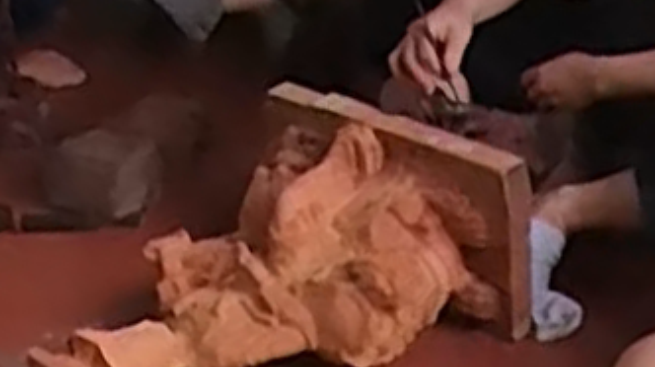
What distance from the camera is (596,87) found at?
61.22 inches

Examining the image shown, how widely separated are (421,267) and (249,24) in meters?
0.919

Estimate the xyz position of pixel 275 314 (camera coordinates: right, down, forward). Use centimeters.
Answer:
(-5.3, 13.2, 130.3)

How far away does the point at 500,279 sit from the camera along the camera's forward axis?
140.7 centimetres

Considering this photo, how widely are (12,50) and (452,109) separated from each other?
0.687 metres

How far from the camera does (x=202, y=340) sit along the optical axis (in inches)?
50.77

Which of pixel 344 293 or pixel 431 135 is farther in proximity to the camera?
pixel 431 135

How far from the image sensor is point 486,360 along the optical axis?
140.7cm

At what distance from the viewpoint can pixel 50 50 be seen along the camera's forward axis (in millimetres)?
2052

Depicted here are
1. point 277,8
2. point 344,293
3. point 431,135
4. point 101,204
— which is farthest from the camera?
point 277,8

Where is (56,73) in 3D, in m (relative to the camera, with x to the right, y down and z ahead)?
(-0.427, -0.172, 2.065)

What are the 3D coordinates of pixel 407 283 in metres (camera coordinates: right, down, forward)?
(0.082, 0.102, 1.324)

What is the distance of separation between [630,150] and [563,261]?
15.1 cm

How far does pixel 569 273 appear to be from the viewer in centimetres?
152.4

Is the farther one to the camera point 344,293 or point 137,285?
point 137,285

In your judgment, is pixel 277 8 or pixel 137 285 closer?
pixel 137 285

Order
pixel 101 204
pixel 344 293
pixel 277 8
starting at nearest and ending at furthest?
pixel 344 293, pixel 101 204, pixel 277 8

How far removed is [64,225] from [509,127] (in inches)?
22.91

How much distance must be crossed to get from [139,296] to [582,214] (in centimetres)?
52.6

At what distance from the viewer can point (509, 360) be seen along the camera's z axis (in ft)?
4.589

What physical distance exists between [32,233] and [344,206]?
46.7cm

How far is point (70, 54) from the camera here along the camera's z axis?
2085mm

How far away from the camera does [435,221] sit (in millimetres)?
1377
